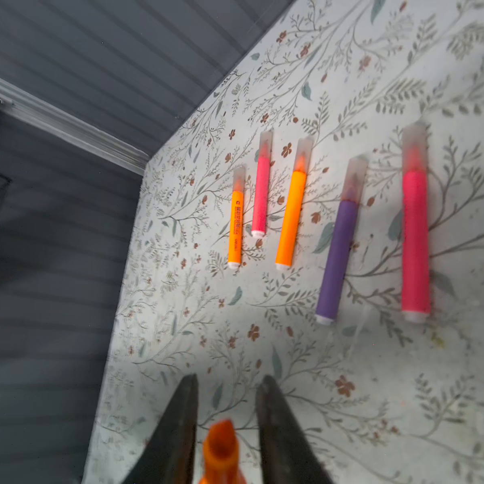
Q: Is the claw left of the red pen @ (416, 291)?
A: Yes.
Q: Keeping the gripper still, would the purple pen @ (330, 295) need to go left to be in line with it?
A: Yes.
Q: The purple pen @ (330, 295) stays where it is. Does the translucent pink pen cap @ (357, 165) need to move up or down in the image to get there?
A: Down.
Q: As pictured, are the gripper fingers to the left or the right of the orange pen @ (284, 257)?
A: Left.
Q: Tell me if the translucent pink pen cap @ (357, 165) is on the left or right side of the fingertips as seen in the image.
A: Right.
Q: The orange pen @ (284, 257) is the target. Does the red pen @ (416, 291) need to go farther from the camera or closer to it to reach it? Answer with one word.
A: Farther.
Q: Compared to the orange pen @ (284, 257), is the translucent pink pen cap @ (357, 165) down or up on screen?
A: Up.
